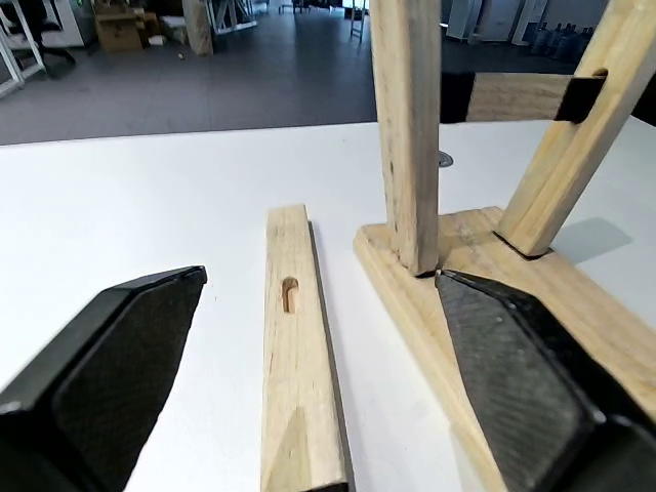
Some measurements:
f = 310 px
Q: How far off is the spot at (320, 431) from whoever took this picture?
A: about 13.5 centimeters
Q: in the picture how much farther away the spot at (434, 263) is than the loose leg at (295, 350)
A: about 4.3 centimeters
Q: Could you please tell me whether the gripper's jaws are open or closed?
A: They are open.
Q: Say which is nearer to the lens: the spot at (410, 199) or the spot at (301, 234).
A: the spot at (410, 199)
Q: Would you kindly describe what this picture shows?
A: A black two-jawed gripper is over a white table that holds a partly assembled wooden piece and a separate wooden bar, with a grey-floored room behind.
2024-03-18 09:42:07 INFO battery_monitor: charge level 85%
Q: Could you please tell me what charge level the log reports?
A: The log reports a charge level of 85%.
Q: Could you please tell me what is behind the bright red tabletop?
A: The tabletop is white; a grey floor is behind it.
